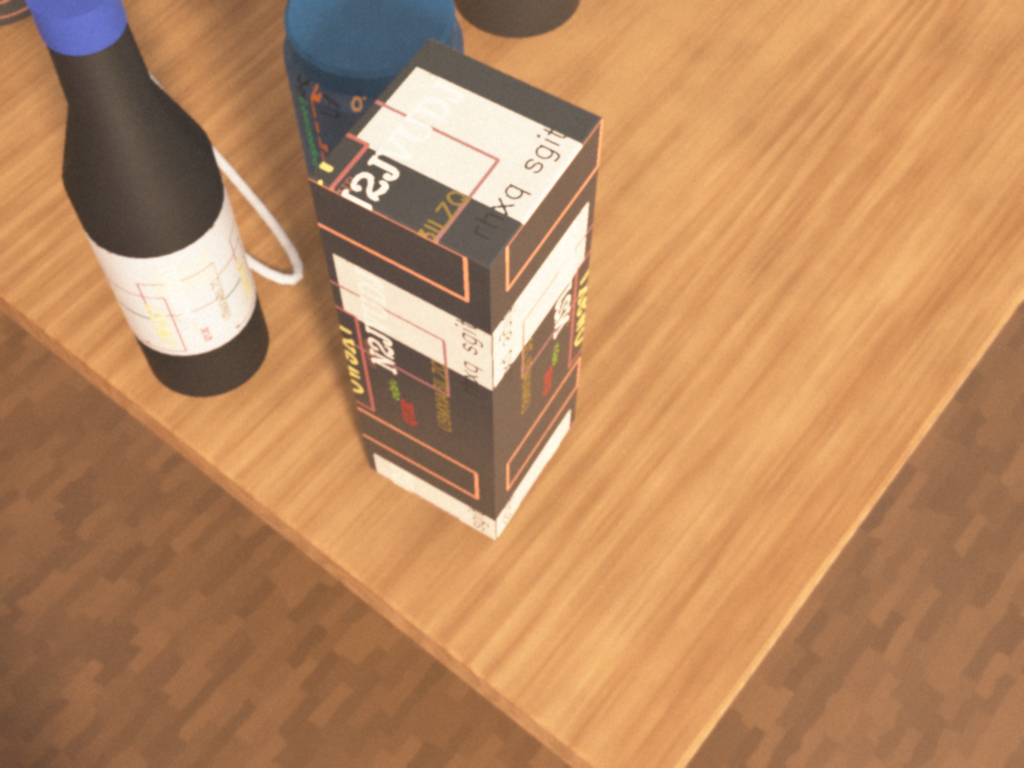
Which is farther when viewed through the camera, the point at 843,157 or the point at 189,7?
the point at 189,7

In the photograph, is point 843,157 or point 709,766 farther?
point 709,766

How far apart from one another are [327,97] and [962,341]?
1.082ft

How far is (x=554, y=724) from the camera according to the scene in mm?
542

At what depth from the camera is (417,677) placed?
140.8cm

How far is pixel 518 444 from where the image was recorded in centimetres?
53.5

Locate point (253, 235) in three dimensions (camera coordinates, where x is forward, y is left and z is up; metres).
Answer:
(0.666, 0.134, 0.077)

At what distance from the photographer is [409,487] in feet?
1.94

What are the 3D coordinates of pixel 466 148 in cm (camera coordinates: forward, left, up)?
(41.9, 1.5, 7.6)

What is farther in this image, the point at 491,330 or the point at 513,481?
the point at 513,481

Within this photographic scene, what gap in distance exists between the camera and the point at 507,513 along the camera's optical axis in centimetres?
57.8

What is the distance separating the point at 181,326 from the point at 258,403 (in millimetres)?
68

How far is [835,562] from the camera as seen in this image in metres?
1.48

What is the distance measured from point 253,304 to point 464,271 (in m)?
0.22

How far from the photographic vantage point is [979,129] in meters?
0.70

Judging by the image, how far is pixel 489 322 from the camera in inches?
16.65

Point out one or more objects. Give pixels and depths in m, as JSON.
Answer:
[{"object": "bottle", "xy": [152, 205], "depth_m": 0.496}]

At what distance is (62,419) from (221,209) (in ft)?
3.69
